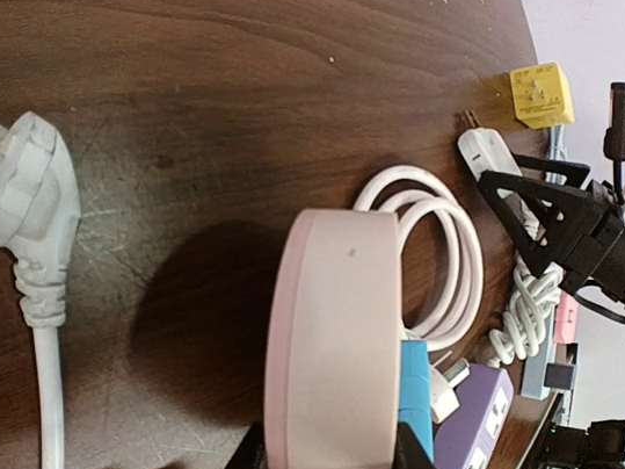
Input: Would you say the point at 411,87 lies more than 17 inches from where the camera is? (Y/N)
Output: N.
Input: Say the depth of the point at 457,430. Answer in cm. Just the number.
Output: 23.9
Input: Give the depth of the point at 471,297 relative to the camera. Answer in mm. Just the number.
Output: 236
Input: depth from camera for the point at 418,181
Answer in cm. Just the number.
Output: 22.9
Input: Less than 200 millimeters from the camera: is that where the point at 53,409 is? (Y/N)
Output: Y.
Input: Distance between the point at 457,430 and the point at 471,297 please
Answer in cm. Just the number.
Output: 9.7
